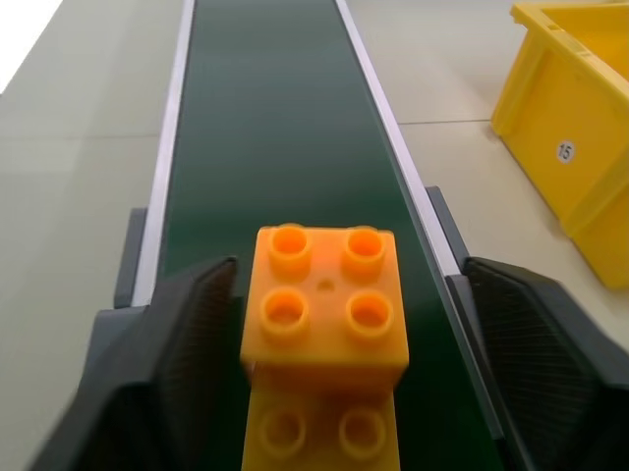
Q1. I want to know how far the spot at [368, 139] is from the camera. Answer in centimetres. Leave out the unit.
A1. 14.2

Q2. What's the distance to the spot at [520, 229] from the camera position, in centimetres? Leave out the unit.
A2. 21.7

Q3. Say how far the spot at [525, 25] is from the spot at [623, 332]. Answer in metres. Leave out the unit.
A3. 0.169

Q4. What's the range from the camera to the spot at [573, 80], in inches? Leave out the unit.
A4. 7.7

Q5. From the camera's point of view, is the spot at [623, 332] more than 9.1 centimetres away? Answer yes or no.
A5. Yes.

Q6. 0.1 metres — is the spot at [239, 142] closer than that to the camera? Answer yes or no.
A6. No.

